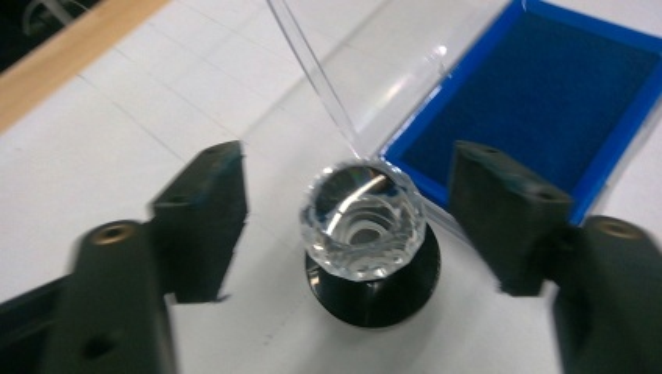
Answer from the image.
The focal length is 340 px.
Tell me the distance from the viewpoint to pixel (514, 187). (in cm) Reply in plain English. The estimated depth of pixel (514, 187) from the camera is 7.9cm.
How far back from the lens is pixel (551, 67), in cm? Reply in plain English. Seen from the camera, pixel (551, 67) lies at a depth of 16.5cm.
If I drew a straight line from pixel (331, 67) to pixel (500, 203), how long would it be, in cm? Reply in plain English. The 3D distance between pixel (331, 67) and pixel (500, 203) comes to 15.2cm.
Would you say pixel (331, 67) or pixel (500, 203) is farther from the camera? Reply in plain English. For pixel (331, 67) versus pixel (500, 203), the deeper object is pixel (331, 67).
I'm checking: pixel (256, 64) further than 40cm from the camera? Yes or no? No.
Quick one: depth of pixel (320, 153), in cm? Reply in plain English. Along the camera's viewing axis, pixel (320, 153) is 18.2cm out.
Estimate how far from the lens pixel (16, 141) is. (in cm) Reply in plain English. Pixel (16, 141) is at a depth of 22.2cm.
